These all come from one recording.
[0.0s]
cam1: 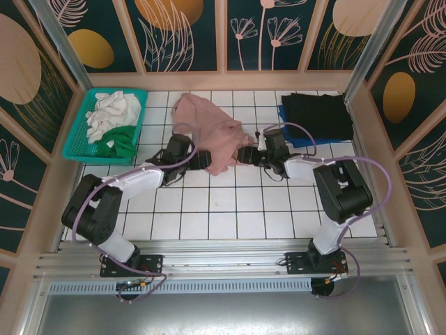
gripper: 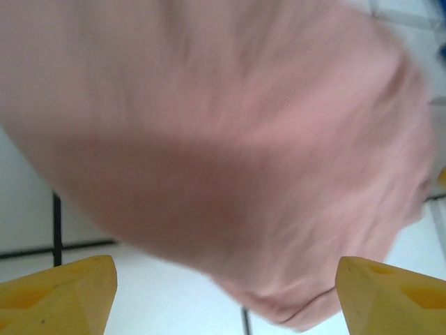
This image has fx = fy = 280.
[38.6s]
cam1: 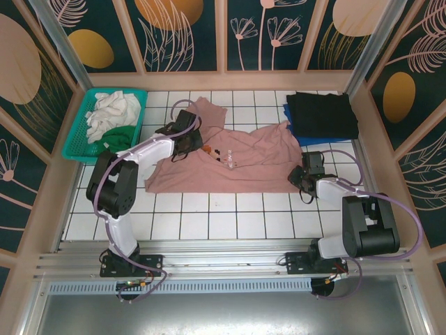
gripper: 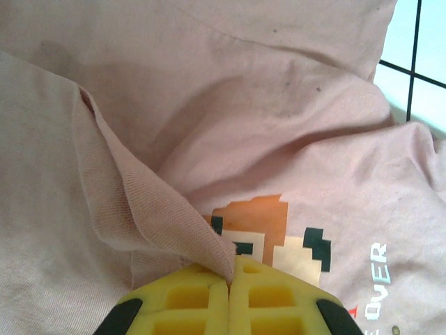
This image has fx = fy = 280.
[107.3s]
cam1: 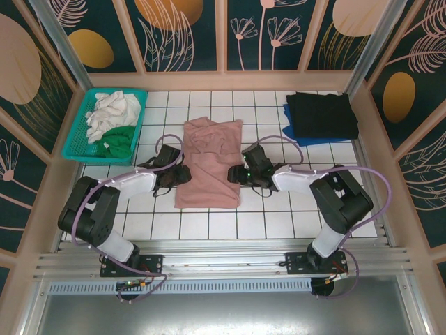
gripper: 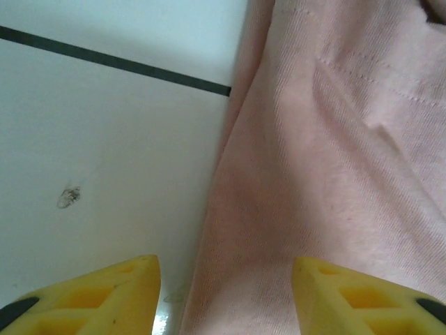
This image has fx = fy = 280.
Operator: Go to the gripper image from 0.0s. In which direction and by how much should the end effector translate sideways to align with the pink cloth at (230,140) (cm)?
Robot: Right 0.4 cm
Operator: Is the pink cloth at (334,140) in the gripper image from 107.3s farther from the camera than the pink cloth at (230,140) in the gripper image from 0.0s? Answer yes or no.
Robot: No
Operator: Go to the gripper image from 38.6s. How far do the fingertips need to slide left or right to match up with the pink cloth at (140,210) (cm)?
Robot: Left 2.8 cm
